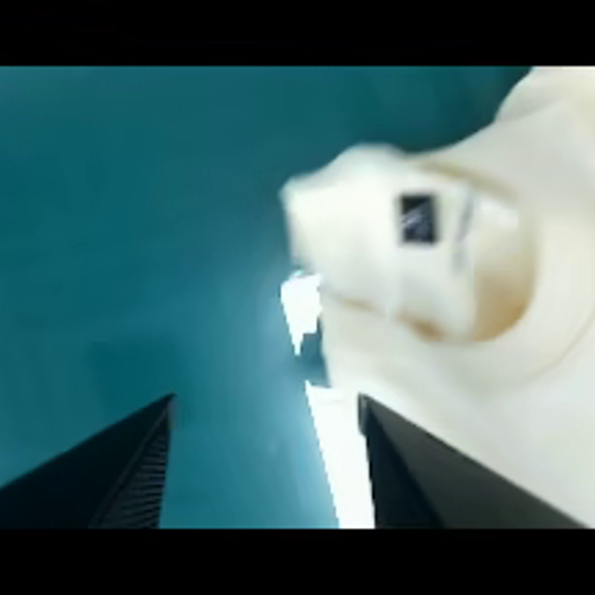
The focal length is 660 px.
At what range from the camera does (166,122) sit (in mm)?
296

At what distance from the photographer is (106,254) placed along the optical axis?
0.987 feet

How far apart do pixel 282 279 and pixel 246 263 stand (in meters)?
0.018

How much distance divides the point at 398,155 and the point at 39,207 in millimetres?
166

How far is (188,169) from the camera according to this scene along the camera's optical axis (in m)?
0.294

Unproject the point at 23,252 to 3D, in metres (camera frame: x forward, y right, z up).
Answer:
(0.309, -0.129, 0.022)

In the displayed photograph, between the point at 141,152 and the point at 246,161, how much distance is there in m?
0.049

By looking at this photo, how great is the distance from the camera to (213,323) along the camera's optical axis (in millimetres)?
291

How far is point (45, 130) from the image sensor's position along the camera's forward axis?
30.7cm

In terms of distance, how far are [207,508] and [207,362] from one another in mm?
65

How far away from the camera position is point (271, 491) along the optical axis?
0.287 metres

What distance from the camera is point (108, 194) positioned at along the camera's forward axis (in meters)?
0.301

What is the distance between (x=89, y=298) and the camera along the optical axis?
30.2 cm

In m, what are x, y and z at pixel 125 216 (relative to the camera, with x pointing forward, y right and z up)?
(0.299, -0.078, 0.037)

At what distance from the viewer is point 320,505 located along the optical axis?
0.282 metres

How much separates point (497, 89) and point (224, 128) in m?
0.115

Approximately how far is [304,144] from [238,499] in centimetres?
15.8

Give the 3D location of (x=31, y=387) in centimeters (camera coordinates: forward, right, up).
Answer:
(30.9, -12.6, -4.2)
